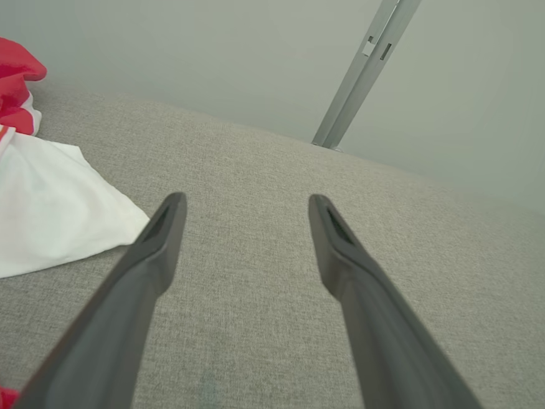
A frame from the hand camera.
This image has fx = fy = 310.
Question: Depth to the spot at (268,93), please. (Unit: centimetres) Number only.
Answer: 68.3

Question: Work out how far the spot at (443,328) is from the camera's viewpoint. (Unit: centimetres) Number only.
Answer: 25.5

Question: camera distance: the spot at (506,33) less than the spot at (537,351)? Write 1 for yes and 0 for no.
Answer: 0

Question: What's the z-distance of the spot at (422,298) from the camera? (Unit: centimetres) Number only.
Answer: 27.0

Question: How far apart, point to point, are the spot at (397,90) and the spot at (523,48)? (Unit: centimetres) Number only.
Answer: 27.1

